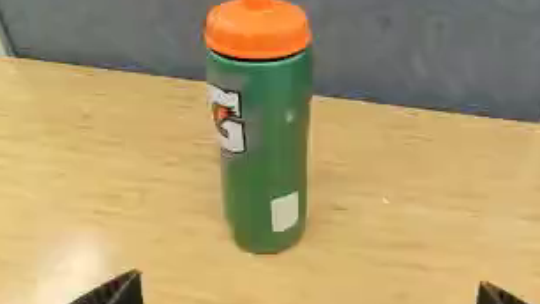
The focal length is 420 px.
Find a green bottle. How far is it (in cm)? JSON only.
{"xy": [258, 34], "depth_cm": 25.9}
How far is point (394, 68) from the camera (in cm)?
59.3
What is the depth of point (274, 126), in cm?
29.8
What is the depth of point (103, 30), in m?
0.636
